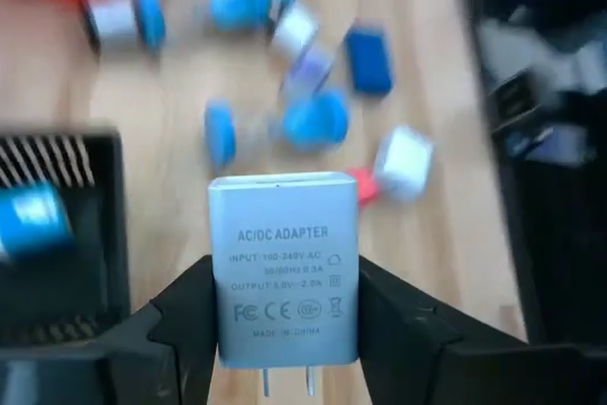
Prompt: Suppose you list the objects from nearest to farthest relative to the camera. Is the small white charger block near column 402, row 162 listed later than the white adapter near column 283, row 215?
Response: Yes

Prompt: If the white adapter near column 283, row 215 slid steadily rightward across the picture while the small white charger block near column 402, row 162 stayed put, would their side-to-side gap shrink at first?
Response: Yes

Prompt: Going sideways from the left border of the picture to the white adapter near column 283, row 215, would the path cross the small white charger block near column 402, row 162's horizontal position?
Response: No

